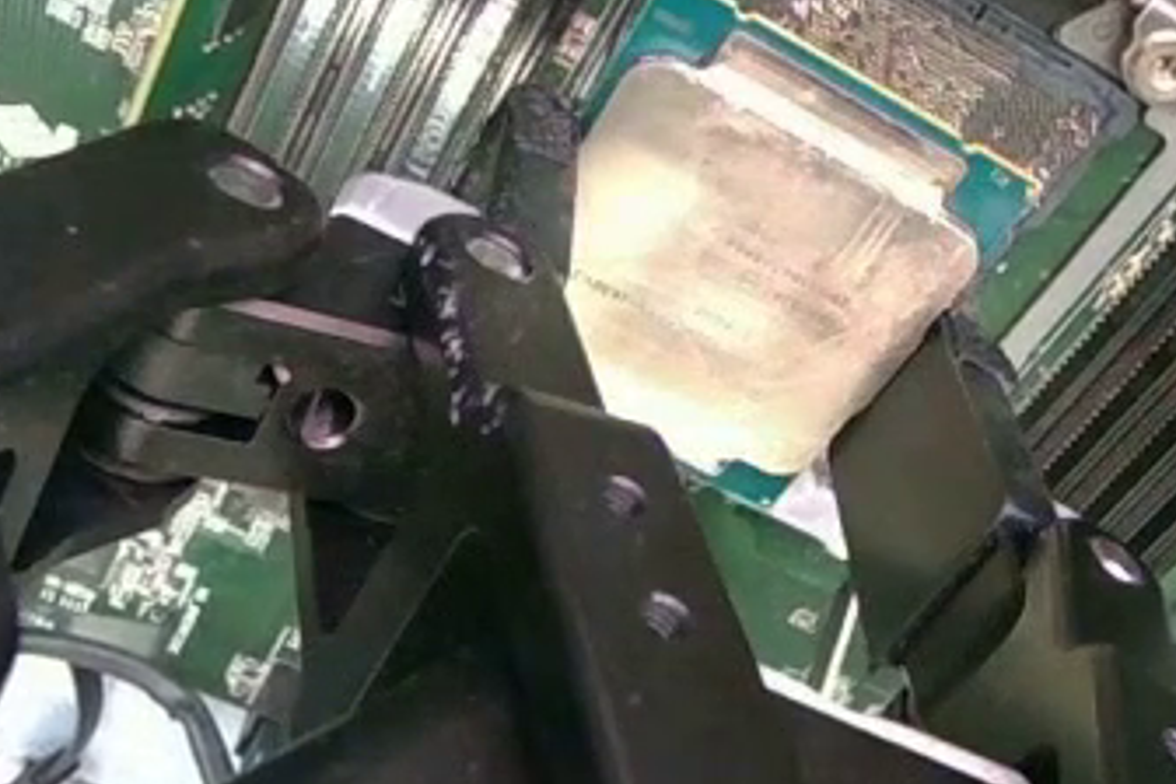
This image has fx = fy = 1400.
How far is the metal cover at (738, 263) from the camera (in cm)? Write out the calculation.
Real span ~ 4.0 cm
Opposite edges: (578, 176), (904, 353)
Apparent span = sqrt((904 - 578)**2 + (353 - 176)**2) = 371 px
Depth = focal length * real span / apparent span = 1400 * 4.0 / 371 = 15.1 cm
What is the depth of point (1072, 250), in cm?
19.2
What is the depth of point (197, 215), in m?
0.099
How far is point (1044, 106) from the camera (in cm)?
17.9
